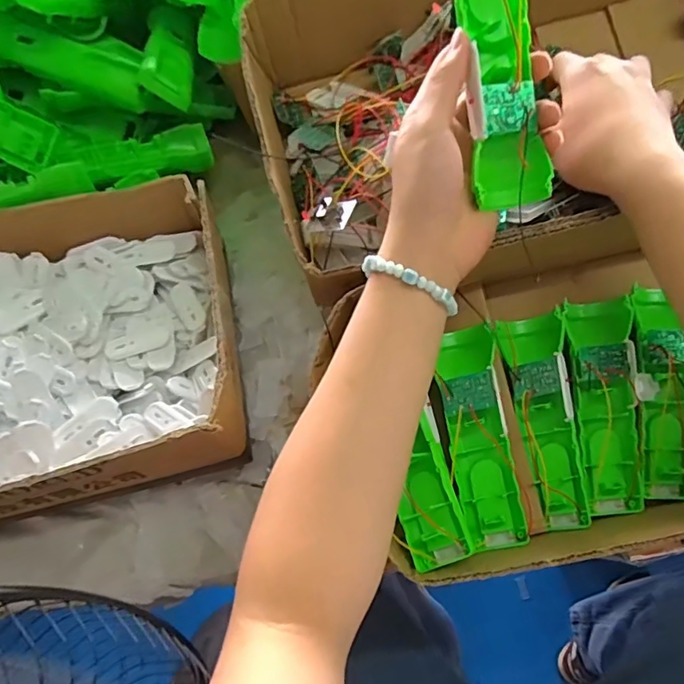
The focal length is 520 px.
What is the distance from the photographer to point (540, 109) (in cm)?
32.3

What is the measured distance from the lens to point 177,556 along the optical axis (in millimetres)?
388

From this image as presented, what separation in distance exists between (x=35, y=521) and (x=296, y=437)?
10.02 inches

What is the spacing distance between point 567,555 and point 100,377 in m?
0.355

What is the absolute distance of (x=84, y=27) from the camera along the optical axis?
55.7 cm

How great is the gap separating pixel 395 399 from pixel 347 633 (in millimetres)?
138

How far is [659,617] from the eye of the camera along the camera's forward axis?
53.2cm

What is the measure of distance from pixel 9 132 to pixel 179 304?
203mm

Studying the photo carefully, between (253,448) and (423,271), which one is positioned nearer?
(423,271)

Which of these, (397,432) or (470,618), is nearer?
(397,432)

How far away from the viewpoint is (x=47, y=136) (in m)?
0.497

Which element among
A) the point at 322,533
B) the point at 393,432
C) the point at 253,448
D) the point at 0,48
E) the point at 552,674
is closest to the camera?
the point at 322,533

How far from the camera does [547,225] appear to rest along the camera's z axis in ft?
1.153

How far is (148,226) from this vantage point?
18.13 inches

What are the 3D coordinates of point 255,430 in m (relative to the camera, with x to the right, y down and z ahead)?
(-0.064, 0.073, 0.406)

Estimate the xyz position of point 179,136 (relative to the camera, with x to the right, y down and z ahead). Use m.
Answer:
(-0.140, -0.176, 0.535)

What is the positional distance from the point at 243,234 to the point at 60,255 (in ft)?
0.483

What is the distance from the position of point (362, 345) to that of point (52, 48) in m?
0.427

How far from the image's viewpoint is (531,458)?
364mm

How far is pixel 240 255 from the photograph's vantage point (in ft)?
1.639

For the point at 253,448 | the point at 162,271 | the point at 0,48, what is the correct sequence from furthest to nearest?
the point at 0,48 > the point at 162,271 > the point at 253,448

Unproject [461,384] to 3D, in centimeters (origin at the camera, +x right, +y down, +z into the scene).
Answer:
(8.7, 3.3, 35.9)

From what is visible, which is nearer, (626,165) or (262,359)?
(626,165)
